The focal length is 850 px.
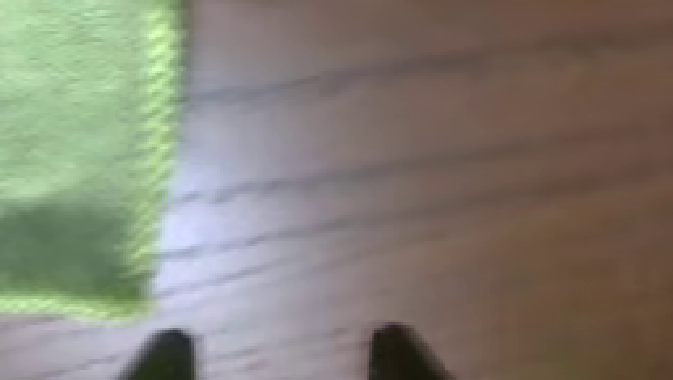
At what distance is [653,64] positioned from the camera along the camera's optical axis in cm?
14.9

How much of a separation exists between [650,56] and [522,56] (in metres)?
0.023

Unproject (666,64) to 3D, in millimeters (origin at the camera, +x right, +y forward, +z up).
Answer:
(57, 149, 22)

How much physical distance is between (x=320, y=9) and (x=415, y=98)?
0.023m

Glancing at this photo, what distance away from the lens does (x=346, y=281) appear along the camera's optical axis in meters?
0.164

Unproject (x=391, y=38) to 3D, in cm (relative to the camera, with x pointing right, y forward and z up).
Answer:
(0.9, 14.1, 2.5)

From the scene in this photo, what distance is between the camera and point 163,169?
0.147m

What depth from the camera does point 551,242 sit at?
6.51 inches

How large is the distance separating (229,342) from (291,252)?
2.3 cm

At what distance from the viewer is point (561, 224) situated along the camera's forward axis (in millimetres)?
164

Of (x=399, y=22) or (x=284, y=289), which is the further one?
(x=284, y=289)

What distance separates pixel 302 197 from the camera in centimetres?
15.4

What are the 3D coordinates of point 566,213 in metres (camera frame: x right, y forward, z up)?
(0.042, 0.162, -0.004)

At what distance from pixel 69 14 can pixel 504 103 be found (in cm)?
7.5

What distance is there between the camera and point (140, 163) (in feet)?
0.479

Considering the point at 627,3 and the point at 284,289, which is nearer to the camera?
the point at 627,3

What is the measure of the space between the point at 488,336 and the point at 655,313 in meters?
0.034

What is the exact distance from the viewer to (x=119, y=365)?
16.7 centimetres

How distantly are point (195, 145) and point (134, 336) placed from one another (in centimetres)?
4.3

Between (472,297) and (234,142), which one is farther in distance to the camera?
(472,297)

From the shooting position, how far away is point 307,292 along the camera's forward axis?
16.4cm
